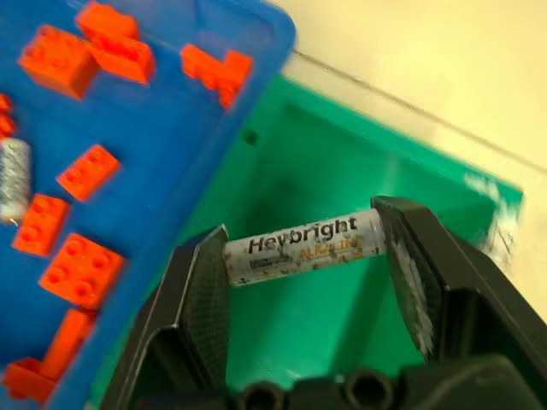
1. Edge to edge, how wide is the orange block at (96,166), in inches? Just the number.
0.7
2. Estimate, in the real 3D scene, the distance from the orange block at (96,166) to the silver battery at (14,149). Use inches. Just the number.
1.7
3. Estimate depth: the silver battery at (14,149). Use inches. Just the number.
7.0
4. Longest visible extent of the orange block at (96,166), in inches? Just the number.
1.2
